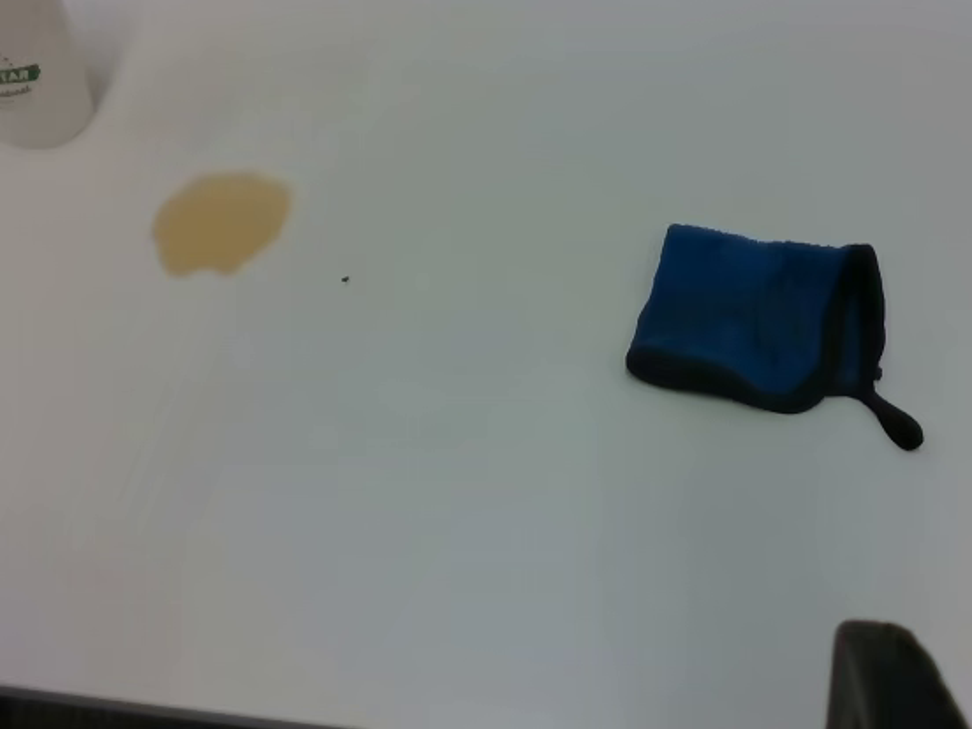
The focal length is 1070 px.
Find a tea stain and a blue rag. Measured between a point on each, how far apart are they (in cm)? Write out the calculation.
Tea stain: pixel (219, 220), depth ≈ 62.2 cm
Blue rag: pixel (756, 316), depth ≈ 57.6 cm
Difference across the image ≈ 30.7 cm
Depth difference = 62.2 - 57.6 = 4.6 cm
Total distance = sqrt(difference across the image^2 + depth difference^2) = sqrt(30.7^2 + 4.6^2) = 31.0 cm
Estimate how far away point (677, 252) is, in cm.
60.0
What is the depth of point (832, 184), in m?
0.638
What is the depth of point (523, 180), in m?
0.640
